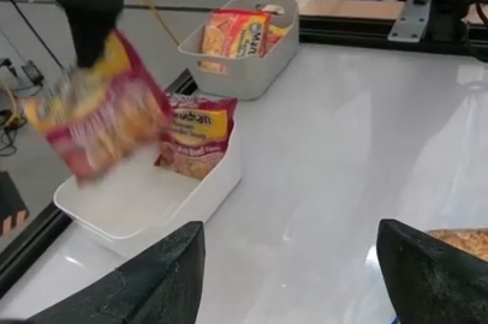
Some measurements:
the white tray at (155, 193) lateral position vs fingertips = left 15 cm
end effector to the white tray at (155, 193) axial = 37 cm
